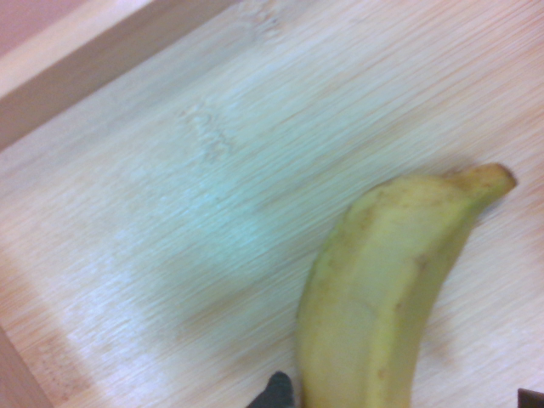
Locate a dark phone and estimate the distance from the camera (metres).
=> I don't see any dark phone in this image.
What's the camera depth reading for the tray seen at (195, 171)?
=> Around 0.144 m.
